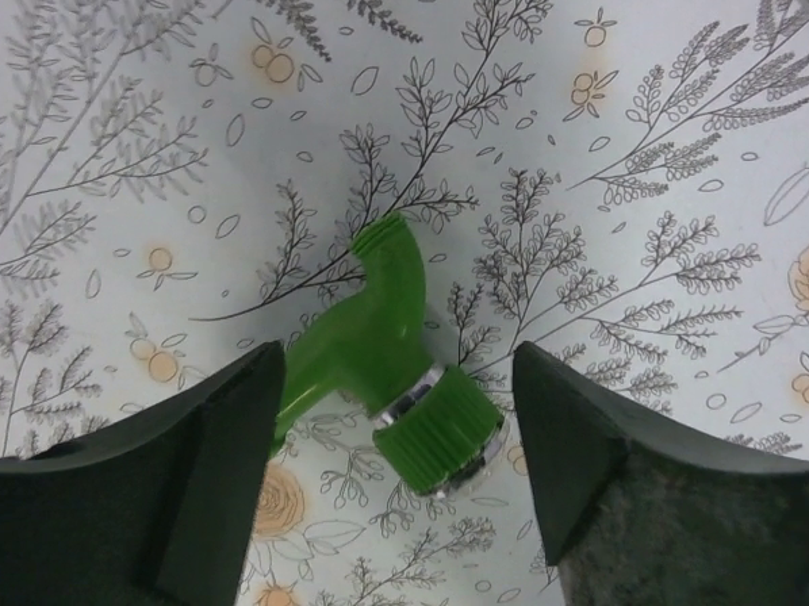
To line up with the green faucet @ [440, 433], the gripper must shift right.
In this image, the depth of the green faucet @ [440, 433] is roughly 154 mm.
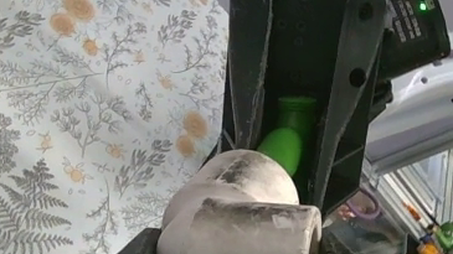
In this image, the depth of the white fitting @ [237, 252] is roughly 112 mm.
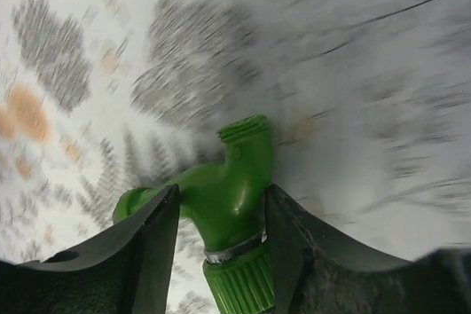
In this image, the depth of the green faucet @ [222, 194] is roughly 138 mm.
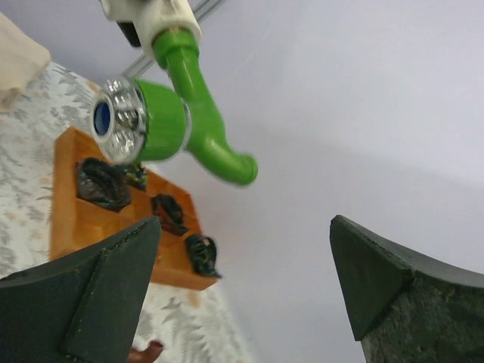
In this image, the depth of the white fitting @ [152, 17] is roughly 166 mm.
